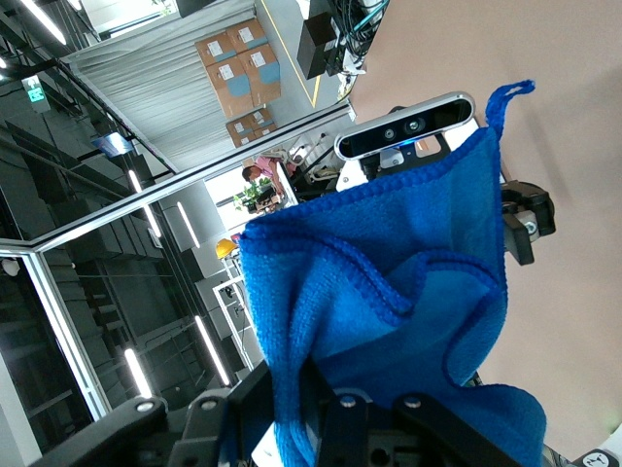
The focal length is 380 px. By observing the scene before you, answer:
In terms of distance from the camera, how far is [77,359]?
1.145 metres

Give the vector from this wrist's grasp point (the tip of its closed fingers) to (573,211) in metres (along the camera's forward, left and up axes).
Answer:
(0.434, -0.428, 0.097)

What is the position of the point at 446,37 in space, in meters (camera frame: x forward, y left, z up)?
(0.701, -0.250, 0.371)

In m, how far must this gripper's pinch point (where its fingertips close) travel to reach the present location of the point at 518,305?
0.858

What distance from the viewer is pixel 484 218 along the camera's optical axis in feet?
0.480

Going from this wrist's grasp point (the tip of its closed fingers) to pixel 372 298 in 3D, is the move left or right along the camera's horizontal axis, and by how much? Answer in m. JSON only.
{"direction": "right", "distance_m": 0.031}

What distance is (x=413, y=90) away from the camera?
892 millimetres

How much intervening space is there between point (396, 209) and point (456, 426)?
72 millimetres

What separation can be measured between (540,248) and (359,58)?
692 mm

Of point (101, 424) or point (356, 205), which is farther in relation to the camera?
point (356, 205)

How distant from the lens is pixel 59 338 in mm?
1155

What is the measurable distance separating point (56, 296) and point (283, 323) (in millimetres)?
1351

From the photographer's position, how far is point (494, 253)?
0.491ft

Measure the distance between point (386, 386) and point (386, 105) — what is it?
40.32 inches

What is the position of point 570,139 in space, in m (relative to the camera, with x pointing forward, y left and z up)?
(0.546, -0.376, 0.140)

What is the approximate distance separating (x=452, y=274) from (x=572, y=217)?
59.1 cm

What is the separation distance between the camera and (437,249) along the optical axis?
141mm

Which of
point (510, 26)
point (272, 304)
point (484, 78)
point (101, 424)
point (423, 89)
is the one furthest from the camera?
point (423, 89)

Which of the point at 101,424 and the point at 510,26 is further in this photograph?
the point at 510,26

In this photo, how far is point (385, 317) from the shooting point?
13.2cm

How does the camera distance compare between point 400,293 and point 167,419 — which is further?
point 400,293

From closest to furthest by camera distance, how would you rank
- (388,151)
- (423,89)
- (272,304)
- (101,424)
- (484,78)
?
(101,424)
(272,304)
(388,151)
(484,78)
(423,89)

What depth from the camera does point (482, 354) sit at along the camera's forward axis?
0.499 ft

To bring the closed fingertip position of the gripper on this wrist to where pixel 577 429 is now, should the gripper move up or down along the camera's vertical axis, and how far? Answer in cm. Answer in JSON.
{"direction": "down", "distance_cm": 38.4}

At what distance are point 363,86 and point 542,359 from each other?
2.885 ft

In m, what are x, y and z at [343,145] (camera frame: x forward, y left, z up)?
(0.305, -0.024, 0.073)

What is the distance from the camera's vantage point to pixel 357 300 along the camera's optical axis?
5.20 inches
